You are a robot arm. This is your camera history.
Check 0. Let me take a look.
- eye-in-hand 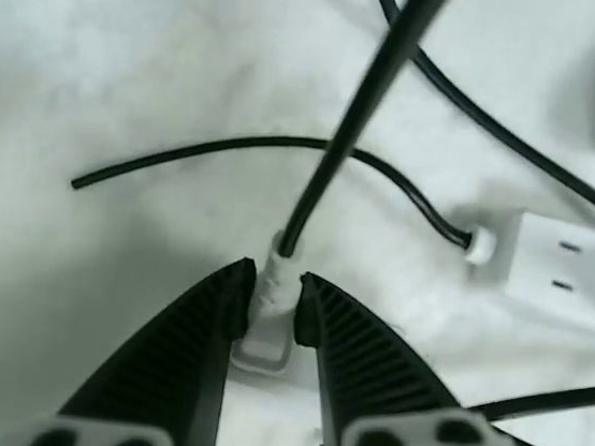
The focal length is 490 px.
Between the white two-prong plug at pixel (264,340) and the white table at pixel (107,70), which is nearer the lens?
the white two-prong plug
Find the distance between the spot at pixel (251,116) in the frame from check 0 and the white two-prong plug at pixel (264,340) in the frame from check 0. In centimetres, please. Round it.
approx. 8 centimeters
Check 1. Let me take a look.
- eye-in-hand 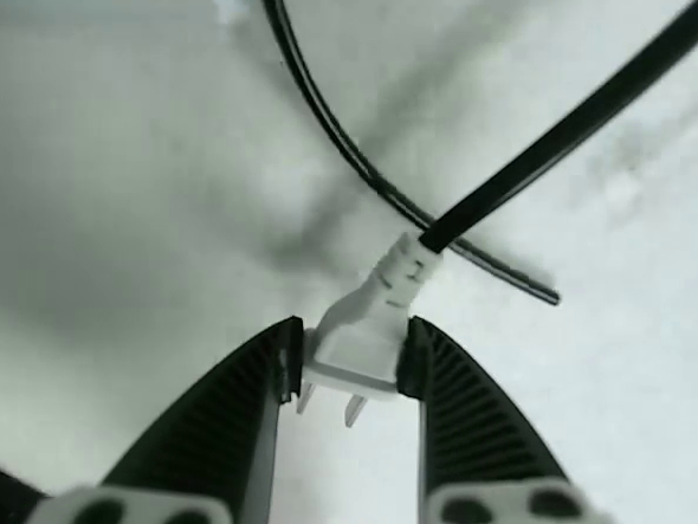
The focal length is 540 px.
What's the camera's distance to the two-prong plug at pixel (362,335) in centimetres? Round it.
approx. 12 centimeters
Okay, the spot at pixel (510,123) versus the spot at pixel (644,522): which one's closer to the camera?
the spot at pixel (510,123)
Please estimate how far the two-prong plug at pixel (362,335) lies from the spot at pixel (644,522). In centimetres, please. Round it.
approx. 13 centimeters
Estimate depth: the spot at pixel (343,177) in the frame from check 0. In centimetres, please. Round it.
approx. 17 centimeters
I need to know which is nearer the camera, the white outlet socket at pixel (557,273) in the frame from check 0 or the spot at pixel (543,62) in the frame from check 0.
the white outlet socket at pixel (557,273) in the frame from check 0
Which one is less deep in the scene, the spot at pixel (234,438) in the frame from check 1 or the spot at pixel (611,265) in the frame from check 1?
the spot at pixel (234,438) in the frame from check 1
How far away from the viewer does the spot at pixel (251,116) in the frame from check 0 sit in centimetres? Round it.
approx. 17 centimeters
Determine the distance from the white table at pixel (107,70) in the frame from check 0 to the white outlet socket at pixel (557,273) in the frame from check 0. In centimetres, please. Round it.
approx. 16 centimeters
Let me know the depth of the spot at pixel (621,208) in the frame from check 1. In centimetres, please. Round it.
approx. 12 centimeters
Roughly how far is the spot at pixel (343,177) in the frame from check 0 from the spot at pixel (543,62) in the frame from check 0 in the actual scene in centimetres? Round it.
approx. 9 centimeters
